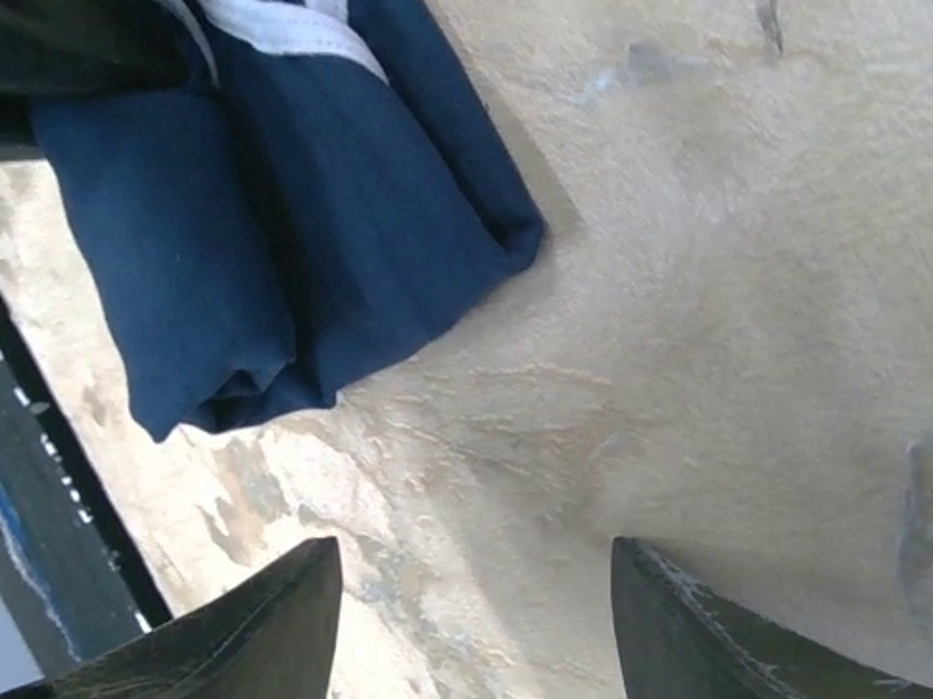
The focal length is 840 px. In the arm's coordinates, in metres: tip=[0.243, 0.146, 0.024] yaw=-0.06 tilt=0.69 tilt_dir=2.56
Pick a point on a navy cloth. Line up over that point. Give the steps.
Navy cloth: pixel (302, 212)
Spot straight below the gripper: (535, 495)
Gap right in the image ≈ -0.045 m
Gap up in the image ≈ 0.052 m
Image right, in the arm's axes = (cos(yaw), sin(yaw)) = (cos(-0.06), sin(-0.06)) = (0.998, -0.060)
Image up, in the arm's axes = (-sin(yaw), cos(yaw)) = (0.060, 0.998)
Move = gap right · image right + gap up · image up = -0.045 · (0.998, -0.060) + 0.052 · (0.060, 0.998) = (-0.042, 0.055) m
New position = tip + move = (0.243, 0.146) + (-0.042, 0.055) = (0.201, 0.201) m
Distance to move = √((-0.042)² + 0.055²) = 0.069 m
Lined up already (within 0.02 m)? 0.069 ≥ 0.02, so no
